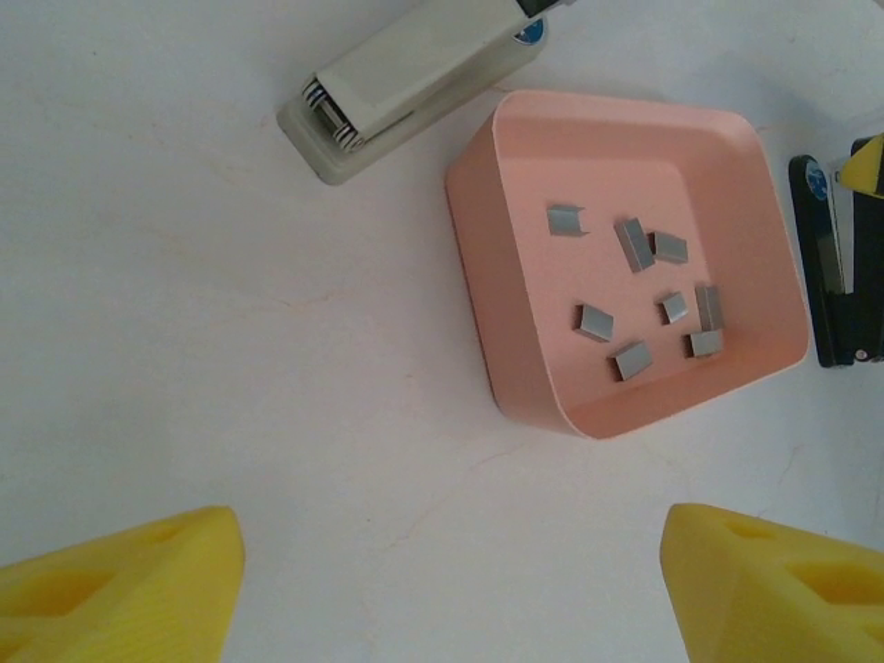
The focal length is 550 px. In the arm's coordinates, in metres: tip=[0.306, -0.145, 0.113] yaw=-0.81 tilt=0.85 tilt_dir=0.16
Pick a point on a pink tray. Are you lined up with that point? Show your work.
Pink tray: pixel (470, 276)
Where the gripper would land if it went straight down: (289, 497)
Gap right in the image ≈ 0.065 m
Gap up in the image ≈ 0.082 m
Image right, in the arm's axes = (cos(yaw), sin(yaw)) = (cos(-0.81), sin(-0.81)) = (0.689, -0.724)
Image up, in the arm's axes = (-sin(yaw), cos(yaw)) = (0.724, 0.689)
Move = gap right × image right + gap up × image up = 0.065 × (0.689, -0.724) + 0.082 × (0.724, 0.689) = (0.104, 0.009) m
New position = tip + move = (0.306, -0.145) + (0.104, 0.009) = (0.410, -0.136) m
Length of the move = √(0.104² + 0.009²) = 0.104 m
Lined up (within 0.02 m)? 0.104 ≥ 0.02, so no
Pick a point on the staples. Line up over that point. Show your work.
Staples: pixel (634, 245)
Where the gripper would land if it went straight down: (289, 497)
Gap right in the image ≈ 0.166 m
Gap up in the image ≈ 0.114 m
Image right, in the arm's axes = (cos(yaw), sin(yaw)) = (cos(-0.81), sin(-0.81)) = (0.689, -0.724)
Image up, in the arm's axes = (-sin(yaw), cos(yaw)) = (0.724, 0.689)
Move = gap right × image right + gap up × image up = 0.166 × (0.689, -0.724) + 0.114 × (0.724, 0.689) = (0.197, -0.042) m
New position = tip + move = (0.306, -0.145) + (0.197, -0.042) = (0.503, -0.187) m
Length of the move = √(0.197² + (-0.042)²) = 0.201 m
Lined up to begin with (within 0.02 m)? 0.201 ≥ 0.02, so no
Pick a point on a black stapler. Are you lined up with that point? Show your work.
Black stapler: pixel (829, 270)
Where the gripper would land if it went straight down: (289, 497)
Gap right in the image ≈ 0.349 m
Gap up in the image ≈ 0.129 m
Image right, in the arm's axes = (cos(yaw), sin(yaw)) = (cos(-0.81), sin(-0.81)) = (0.689, -0.724)
Image up, in the arm's axes = (-sin(yaw), cos(yaw)) = (0.724, 0.689)
Move = gap right × image right + gap up × image up = 0.349 × (0.689, -0.724) + 0.129 × (0.724, 0.689) = (0.334, -0.164) m
New position = tip + move = (0.306, -0.145) + (0.334, -0.164) = (0.640, -0.309) m
Length of the move = √(0.334² + (-0.164)²) = 0.372 m
Lined up (within 0.02 m)? 0.372 ≥ 0.02, so no
